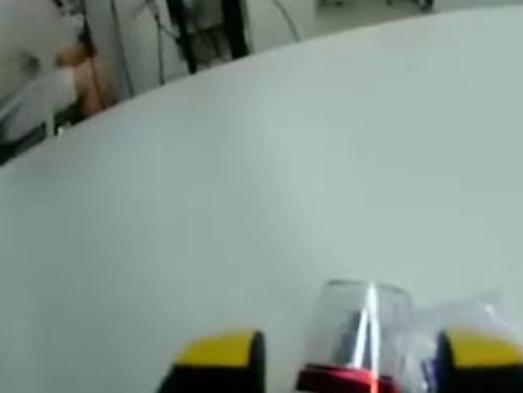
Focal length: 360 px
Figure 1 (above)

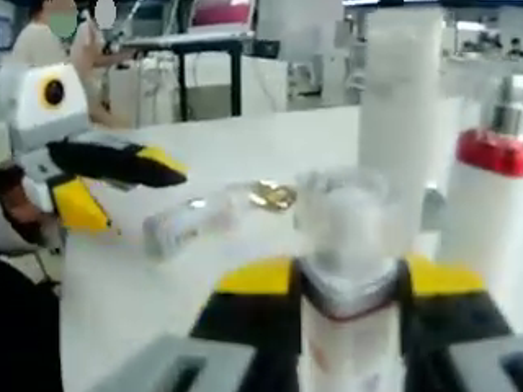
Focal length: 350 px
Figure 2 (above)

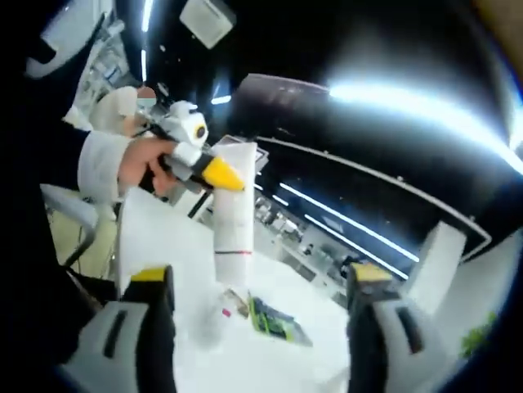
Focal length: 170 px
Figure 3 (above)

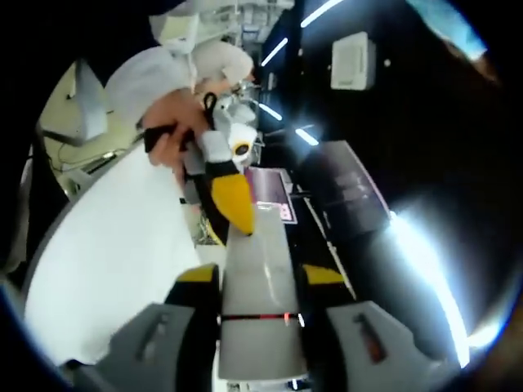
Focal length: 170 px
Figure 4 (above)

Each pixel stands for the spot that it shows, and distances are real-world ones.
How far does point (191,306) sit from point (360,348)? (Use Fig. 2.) Just about 14.6 centimetres.
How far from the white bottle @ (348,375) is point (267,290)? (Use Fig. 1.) It's about 8.4 centimetres.
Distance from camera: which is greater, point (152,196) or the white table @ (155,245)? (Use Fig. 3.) Point (152,196) lies farther out.
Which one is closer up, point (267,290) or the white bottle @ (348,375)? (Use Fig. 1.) That would be the white bottle @ (348,375).
